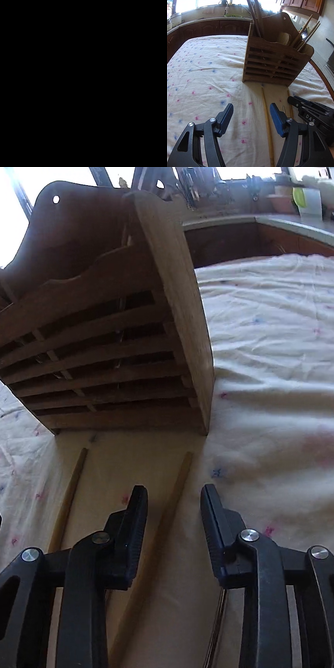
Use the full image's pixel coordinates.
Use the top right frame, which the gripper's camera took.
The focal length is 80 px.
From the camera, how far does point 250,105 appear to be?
0.537 feet

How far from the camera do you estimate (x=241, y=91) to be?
181 millimetres

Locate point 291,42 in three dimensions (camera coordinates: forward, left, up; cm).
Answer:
(16.4, -10.4, 10.4)

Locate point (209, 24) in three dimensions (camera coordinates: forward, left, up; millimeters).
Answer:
(783, 585, 841)

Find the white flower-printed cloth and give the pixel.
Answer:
(203,72)

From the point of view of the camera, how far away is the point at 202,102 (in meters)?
0.142

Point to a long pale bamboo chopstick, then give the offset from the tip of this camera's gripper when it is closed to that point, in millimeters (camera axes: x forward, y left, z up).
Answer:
[267,123], offset (13, -34, -44)

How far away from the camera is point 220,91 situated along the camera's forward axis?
0.169m

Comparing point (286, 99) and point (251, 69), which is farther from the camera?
point (286, 99)

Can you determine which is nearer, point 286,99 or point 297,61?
point 297,61

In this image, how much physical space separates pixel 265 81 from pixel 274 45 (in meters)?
0.100

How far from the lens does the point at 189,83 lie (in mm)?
160

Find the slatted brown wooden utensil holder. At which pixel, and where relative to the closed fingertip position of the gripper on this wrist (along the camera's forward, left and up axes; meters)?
(275, 64), offset (0.028, -0.052, 0.076)

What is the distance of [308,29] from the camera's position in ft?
0.426

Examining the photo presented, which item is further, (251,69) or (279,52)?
(251,69)

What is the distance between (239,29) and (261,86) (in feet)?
3.680

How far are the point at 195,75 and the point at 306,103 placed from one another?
294 millimetres

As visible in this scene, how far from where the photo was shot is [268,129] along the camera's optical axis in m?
0.136

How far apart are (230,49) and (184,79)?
0.199m

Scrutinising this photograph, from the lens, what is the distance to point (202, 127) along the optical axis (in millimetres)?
61

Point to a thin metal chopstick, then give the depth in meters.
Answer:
[283,109], 0.170 meters
